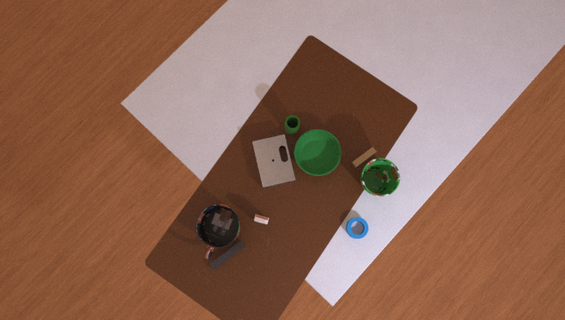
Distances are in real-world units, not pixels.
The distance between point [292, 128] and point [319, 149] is 3.8 inches.
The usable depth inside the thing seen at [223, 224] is 3.6 inches.
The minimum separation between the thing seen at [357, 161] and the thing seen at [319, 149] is 1.4 inches.
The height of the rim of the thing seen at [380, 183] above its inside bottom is 3.3 inches.
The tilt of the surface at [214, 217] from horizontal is 0°.
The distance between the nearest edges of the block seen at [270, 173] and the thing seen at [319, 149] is 0.4 inches.
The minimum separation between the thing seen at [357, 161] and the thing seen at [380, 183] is 0.8 inches.
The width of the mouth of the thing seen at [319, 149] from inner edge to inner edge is 4.2 inches.
